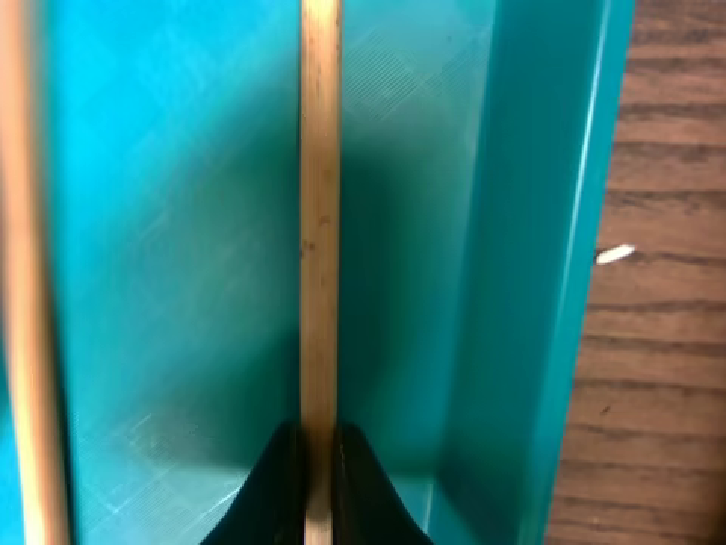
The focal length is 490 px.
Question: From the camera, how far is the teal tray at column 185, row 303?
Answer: Approx. 9.4 centimetres.

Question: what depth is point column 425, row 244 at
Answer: Approx. 9.5 centimetres.

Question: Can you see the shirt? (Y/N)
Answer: N.

